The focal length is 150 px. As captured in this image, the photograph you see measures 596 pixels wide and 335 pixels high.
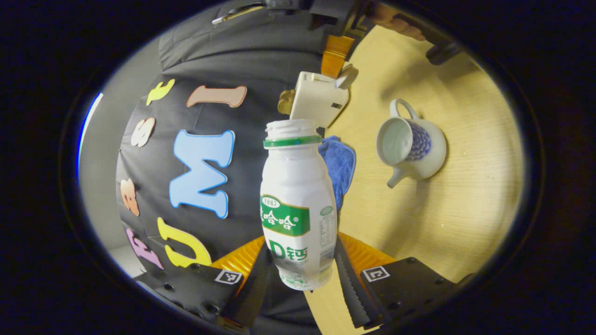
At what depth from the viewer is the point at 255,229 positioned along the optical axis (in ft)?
1.708

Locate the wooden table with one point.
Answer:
[465,195]

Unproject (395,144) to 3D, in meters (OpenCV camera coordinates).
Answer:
(0.116, -0.034, 0.147)

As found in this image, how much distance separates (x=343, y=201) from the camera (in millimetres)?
384

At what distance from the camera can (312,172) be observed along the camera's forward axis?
89 mm

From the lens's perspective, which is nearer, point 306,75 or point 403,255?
point 403,255

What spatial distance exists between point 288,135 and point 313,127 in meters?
0.019

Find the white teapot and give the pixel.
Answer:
(412,148)

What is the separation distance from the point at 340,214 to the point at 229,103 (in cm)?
66.0

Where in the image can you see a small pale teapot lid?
(346, 78)

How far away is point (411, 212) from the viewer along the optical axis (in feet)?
0.565

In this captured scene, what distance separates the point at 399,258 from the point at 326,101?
49.3 centimetres

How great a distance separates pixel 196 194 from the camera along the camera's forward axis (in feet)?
1.614

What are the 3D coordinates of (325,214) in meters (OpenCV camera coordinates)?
(0.017, 0.032, 0.091)

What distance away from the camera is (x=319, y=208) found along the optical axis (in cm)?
8.8

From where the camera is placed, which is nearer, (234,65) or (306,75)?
(306,75)

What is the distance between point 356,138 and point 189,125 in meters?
0.675

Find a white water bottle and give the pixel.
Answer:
(298, 204)

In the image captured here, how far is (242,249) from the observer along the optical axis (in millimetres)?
97

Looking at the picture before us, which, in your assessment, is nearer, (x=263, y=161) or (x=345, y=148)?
(x=345, y=148)

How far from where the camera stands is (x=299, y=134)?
0.285 feet
